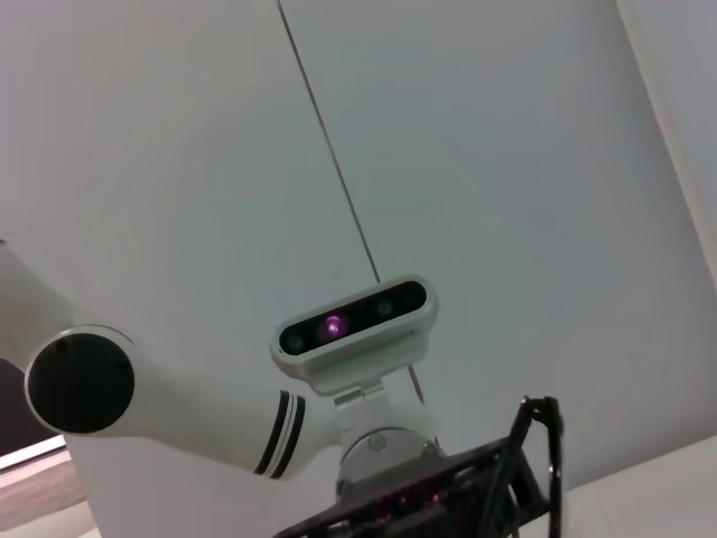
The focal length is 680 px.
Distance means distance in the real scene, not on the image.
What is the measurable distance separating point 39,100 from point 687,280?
0.704 meters

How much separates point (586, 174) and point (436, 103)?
0.180m

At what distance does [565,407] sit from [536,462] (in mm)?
68

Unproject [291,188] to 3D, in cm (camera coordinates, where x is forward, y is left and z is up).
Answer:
(70.2, 7.7, 8.5)

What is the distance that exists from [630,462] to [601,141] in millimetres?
355

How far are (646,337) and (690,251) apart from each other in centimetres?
10.7

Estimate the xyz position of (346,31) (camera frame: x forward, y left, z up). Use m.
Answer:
(0.699, 0.020, 0.245)

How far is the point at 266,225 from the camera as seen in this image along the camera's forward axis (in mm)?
701

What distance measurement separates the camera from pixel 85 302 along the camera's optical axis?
69.1 centimetres

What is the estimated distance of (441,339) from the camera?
2.389ft

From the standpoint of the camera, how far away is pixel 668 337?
758 millimetres

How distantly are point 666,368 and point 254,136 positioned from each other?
0.514m

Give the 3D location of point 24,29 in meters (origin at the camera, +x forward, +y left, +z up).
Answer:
(0.670, 0.335, 0.236)

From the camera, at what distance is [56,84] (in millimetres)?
675

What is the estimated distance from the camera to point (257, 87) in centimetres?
69.3

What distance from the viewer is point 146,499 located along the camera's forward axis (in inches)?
27.68

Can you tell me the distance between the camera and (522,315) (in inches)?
29.02

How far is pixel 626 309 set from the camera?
0.751 m
